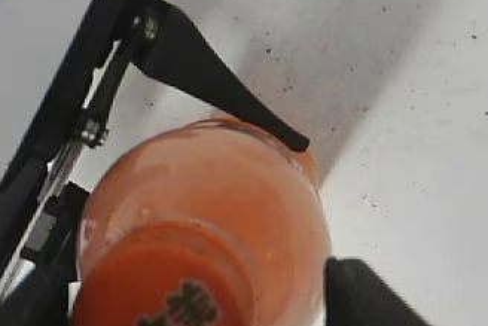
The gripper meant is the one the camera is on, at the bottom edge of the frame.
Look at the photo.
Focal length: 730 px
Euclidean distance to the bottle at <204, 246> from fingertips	1.3 centimeters
